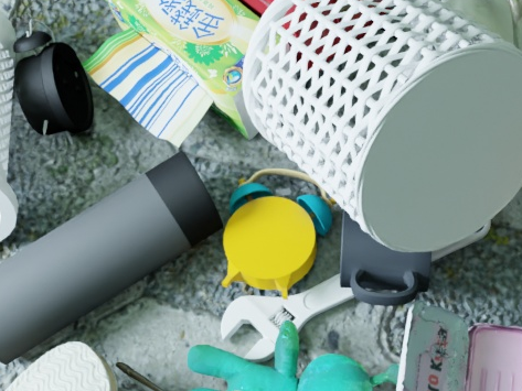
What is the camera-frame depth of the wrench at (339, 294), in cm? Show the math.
Opposite edges: (223, 313), (487, 233)
Actual size parallel to the image plane: about 25.5 cm
Size in the image = sqrt((487 - 223)^2 + (313 - 233)^2) = 276 px
Focal length: about 1010 px
Distance from the camera = focal length * actual size / size in the image = 1010 * 25.5 / 276 = 93.3 cm
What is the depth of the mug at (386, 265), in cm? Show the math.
Opposite edges: (343, 211), (426, 289)
Actual size parallel to the image plane: about 10.0 cm
Size in the image = sqrt((426 - 343)^2 + (289 - 211)^2) = 114 px
Distance from the camera = focal length * actual size / size in the image = 1010 * 10.0 / 114 = 88.6 cm
